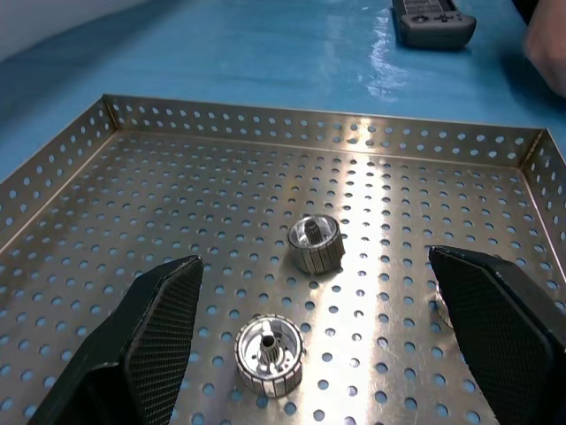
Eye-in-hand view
viewer distance to the spot at pixel (67, 223): 0.273 metres.
dist the spot at pixel (413, 358) to the spot at pixel (439, 235): 0.096 metres.
further back: the spot at pixel (307, 351) or the spot at pixel (439, 235): The spot at pixel (439, 235).
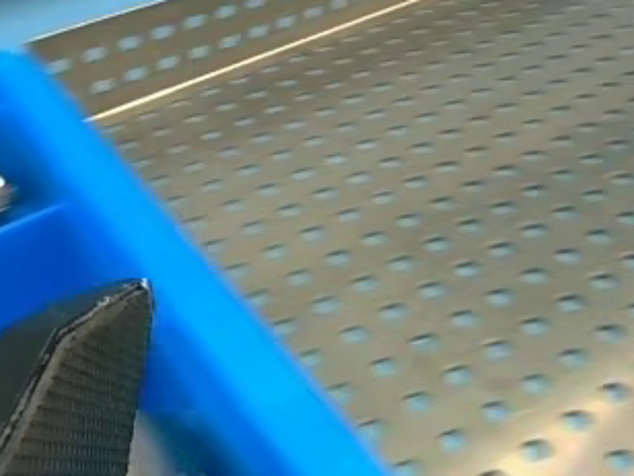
viewer distance to the spot at pixel (326, 184): 0.290 metres.
dist the spot at pixel (326, 184) to the spot at pixel (369, 202): 0.018 metres.
further back: the spot at pixel (101, 474) or the spot at pixel (363, 392): The spot at pixel (363, 392).
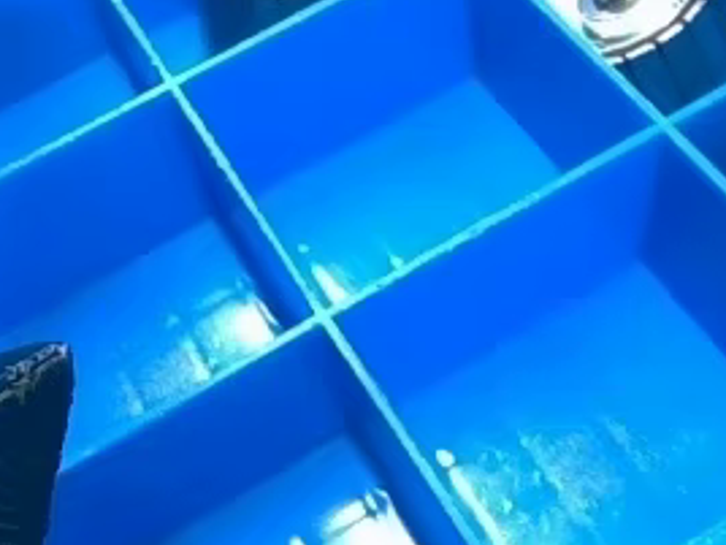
viewer distance to the spot at pixel (575, 69): 0.172 metres.
dist the spot at pixel (483, 277) to the spot at pixel (575, 69): 0.038 metres.
further back: the spot at pixel (483, 277) or the spot at pixel (445, 172): The spot at pixel (445, 172).
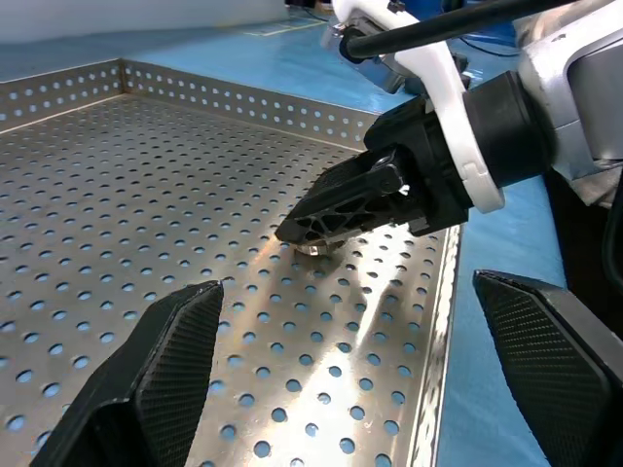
viewer distance to the spot at pixel (261, 450): 0.144 metres.
dist the spot at pixel (290, 363) to the spot at pixel (173, 121): 0.292 metres.
further back: the spot at pixel (290, 363) or the spot at pixel (173, 121): The spot at pixel (173, 121).
